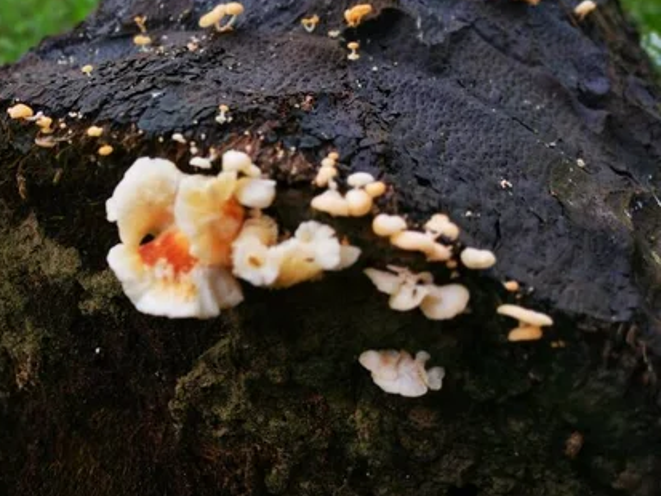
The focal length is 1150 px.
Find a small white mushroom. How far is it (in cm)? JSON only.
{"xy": [420, 292], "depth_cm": 36.0}
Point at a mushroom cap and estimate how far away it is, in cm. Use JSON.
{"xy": [173, 285], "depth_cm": 37.2}
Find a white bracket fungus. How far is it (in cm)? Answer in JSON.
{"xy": [207, 237], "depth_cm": 36.6}
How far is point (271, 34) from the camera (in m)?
0.47
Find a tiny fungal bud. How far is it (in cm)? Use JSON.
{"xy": [525, 316], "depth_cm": 34.9}
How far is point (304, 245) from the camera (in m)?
0.36
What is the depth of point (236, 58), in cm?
45.1
